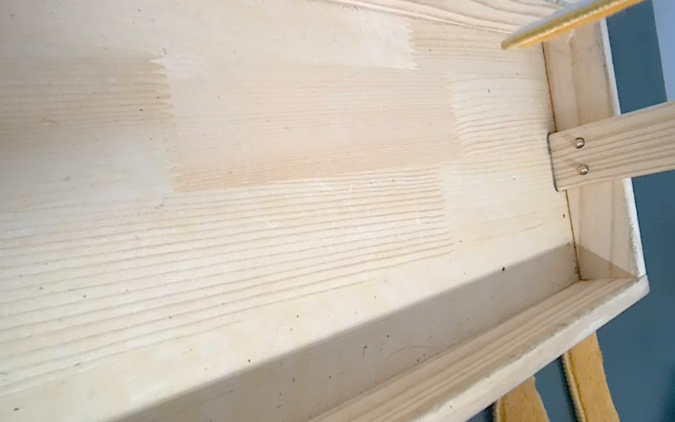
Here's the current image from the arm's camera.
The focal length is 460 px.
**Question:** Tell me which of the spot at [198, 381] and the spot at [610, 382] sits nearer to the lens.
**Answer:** Out of the spot at [198, 381] and the spot at [610, 382], closest to the camera is the spot at [198, 381].

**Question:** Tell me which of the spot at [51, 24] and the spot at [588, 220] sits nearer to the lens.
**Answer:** Out of the spot at [51, 24] and the spot at [588, 220], closest to the camera is the spot at [51, 24].

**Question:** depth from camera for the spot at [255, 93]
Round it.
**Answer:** In camera coordinates, the spot at [255, 93] has a depth of 23 cm.

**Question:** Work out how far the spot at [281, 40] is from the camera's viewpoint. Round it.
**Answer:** Seen from the camera, the spot at [281, 40] lies at a depth of 25 cm.

